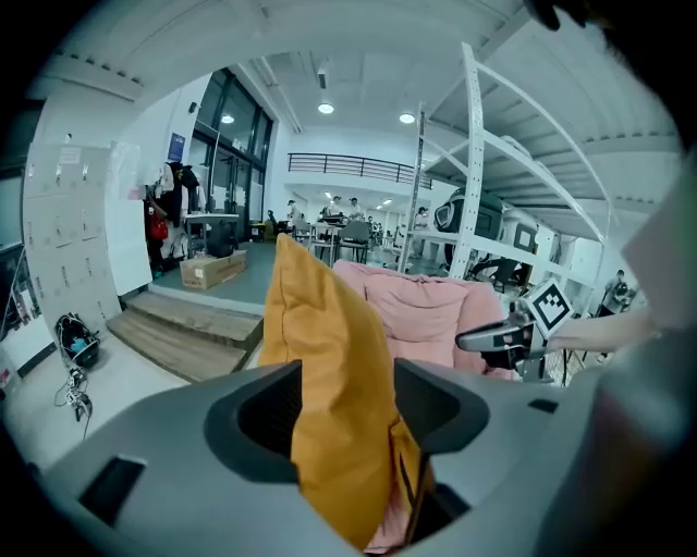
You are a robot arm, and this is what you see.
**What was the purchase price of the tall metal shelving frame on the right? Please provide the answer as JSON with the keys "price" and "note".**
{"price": null, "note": "The purchase price cannot be determined from the photo."}

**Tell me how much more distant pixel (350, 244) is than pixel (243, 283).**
Close to 0.842 metres.

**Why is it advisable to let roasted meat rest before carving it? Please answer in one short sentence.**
Resting helps the meat retain its juices when it is carved.

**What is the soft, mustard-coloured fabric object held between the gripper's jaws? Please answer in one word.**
Cushion

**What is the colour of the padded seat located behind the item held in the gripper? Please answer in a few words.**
Pale pink

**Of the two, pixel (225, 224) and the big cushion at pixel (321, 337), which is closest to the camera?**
Going with the big cushion at pixel (321, 337).

